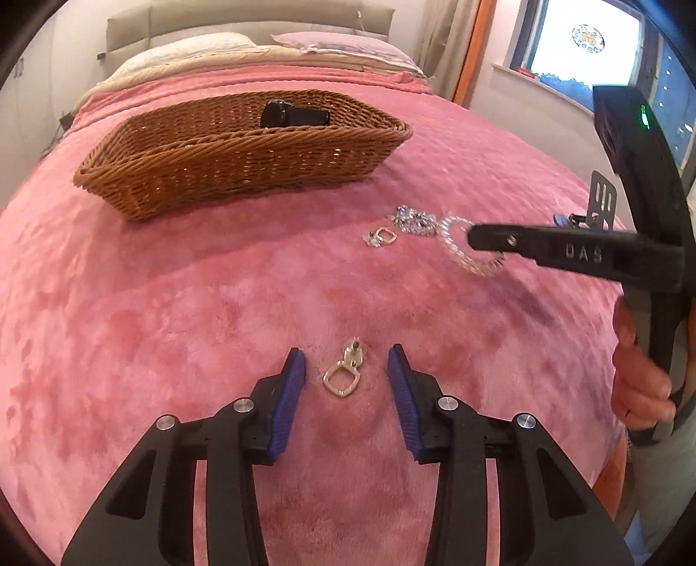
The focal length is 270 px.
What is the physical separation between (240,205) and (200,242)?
4.7cm

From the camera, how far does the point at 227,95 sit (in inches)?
9.13

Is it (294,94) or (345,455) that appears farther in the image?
(294,94)

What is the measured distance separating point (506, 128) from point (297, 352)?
2.003 metres

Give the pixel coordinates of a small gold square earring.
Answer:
(342,379)

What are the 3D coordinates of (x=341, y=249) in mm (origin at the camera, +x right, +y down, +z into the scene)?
(-4, -25, 173)

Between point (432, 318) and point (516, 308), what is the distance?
0.076 m

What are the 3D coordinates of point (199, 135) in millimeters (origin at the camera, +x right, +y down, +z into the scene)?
(-173, -177, 238)

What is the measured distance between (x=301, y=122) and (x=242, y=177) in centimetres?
9.2

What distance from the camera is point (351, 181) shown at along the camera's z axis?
235mm

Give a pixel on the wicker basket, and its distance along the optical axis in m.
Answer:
(244, 147), 0.144 m

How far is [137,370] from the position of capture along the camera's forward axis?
9.8 centimetres

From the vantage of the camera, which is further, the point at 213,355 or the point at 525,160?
the point at 525,160

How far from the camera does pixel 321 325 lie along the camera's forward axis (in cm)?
13.6

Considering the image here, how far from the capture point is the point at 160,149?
0.392 ft

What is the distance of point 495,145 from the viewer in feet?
1.694

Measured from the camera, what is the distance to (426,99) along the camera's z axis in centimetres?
81.2

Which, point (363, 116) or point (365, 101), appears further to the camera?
point (365, 101)

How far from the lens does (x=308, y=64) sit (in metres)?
0.841

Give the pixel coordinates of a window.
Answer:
(600,47)
